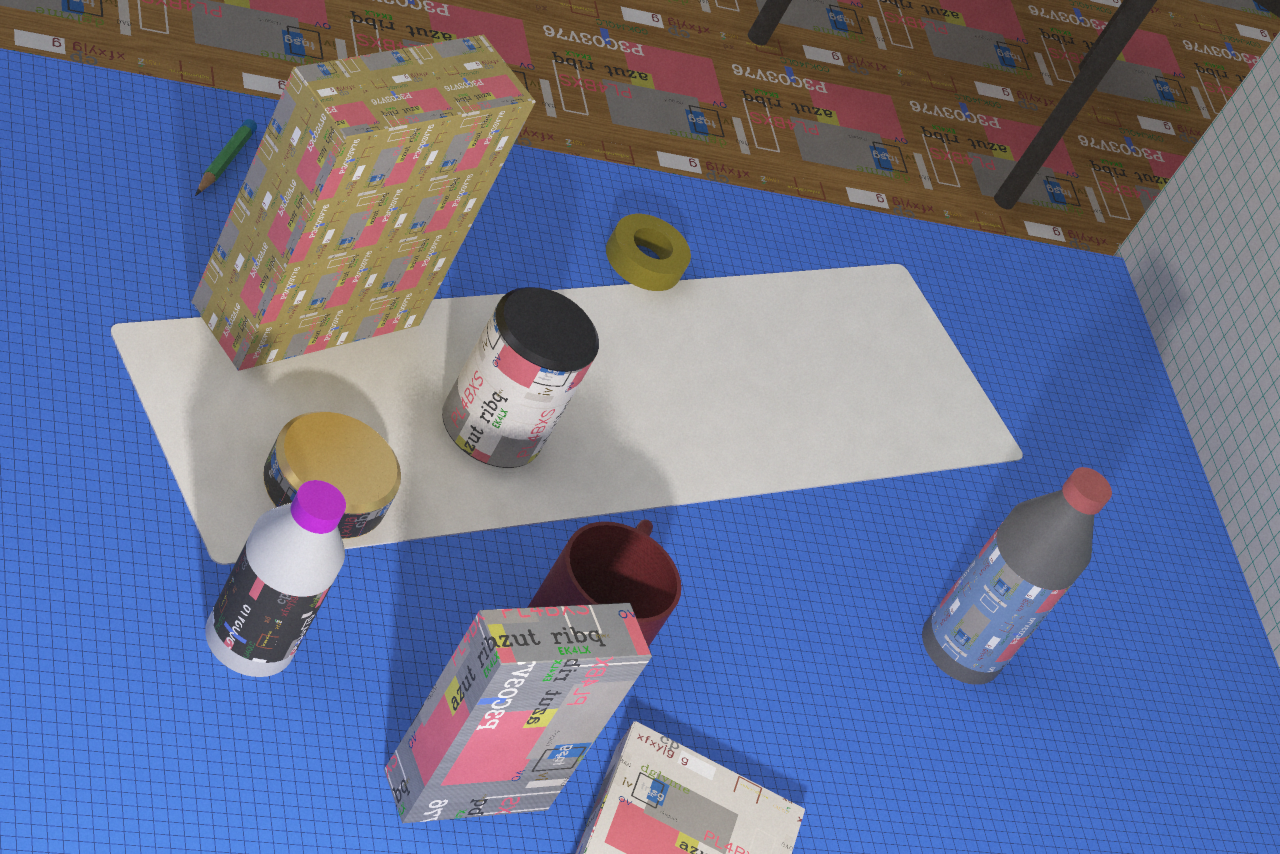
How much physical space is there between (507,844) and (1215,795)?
0.564m

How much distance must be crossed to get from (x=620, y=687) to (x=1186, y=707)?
0.569m

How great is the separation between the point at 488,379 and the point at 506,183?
294 millimetres

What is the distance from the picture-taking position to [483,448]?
195.4 cm

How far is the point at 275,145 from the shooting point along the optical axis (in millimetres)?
1842

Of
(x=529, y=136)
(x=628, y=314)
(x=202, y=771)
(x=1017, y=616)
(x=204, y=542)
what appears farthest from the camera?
(x=529, y=136)

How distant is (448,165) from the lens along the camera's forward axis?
1.882m

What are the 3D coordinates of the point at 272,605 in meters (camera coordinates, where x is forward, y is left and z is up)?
(1.723, 0.219, -0.106)

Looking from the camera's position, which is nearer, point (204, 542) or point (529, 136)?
point (204, 542)

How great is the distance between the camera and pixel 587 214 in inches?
86.13

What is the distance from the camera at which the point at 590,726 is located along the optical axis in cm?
172.8

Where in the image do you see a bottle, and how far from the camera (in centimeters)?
[1016, 580], 194.9 centimeters

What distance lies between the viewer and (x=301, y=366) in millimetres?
1959

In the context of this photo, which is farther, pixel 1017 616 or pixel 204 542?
pixel 1017 616

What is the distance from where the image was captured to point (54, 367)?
1.871m

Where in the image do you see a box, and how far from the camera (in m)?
(359, 198), 1.850 m

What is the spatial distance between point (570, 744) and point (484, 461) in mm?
287

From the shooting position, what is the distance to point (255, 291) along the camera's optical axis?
1895 millimetres

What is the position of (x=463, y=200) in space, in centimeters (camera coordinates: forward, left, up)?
(193.0, 11.8, 15.1)
